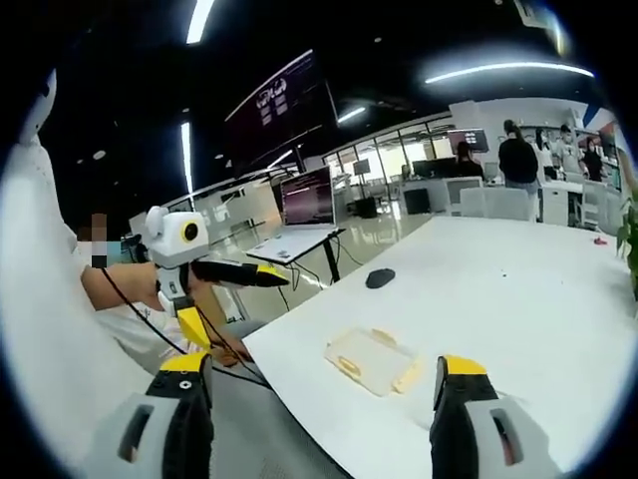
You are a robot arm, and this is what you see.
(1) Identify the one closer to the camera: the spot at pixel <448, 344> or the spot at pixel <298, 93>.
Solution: Looking at the spot at pixel <448, 344> and the spot at pixel <298, 93>, the camera sits closer to the spot at pixel <448, 344>.
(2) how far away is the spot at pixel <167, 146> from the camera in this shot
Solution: The depth at the spot at pixel <167, 146> is 9 ft.
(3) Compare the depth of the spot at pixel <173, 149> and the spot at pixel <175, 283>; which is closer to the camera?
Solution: Measured from the camera, the closer of the spot at pixel <173, 149> and the spot at pixel <175, 283> is the spot at pixel <175, 283>.
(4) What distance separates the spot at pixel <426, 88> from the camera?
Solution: The image puts the spot at pixel <426, 88> at a depth of 10 ft.
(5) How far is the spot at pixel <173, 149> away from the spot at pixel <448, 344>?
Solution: The spot at pixel <173, 149> and the spot at pixel <448, 344> sit about 15 ft from each other.
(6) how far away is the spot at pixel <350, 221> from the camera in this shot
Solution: Judging by eye, the spot at pixel <350, 221> is 18 ft from the camera.
